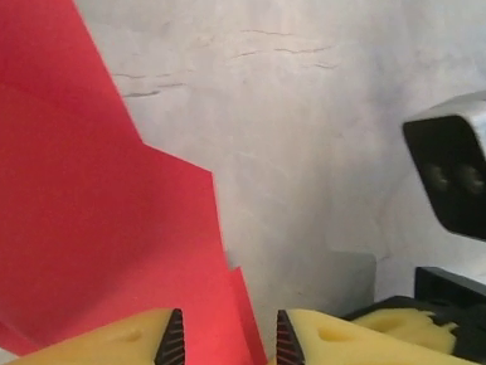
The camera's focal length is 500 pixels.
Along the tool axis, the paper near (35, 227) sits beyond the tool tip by 1.8 cm.
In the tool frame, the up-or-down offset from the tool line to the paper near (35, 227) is 1.2 cm up.
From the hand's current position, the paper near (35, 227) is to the left.
